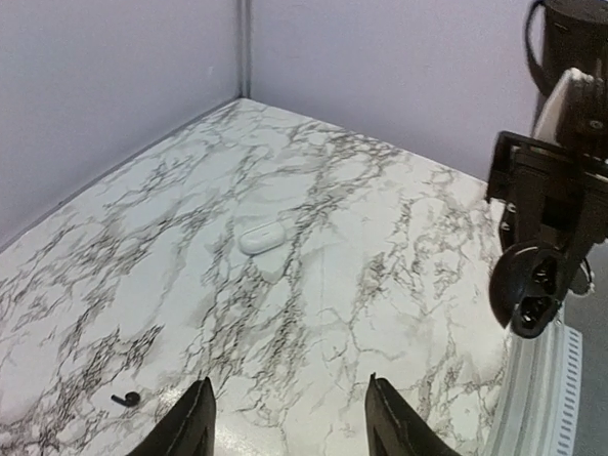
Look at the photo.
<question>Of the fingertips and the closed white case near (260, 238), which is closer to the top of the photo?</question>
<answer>the closed white case near (260, 238)</answer>
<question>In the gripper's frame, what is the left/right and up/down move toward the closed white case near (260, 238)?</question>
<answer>left: 1.5 in, then down: 5.1 in</answer>
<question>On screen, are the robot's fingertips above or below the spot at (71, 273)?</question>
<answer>below</answer>
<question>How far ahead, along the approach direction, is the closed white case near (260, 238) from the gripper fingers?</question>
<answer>13.6 in</answer>
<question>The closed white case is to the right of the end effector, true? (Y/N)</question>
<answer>N</answer>
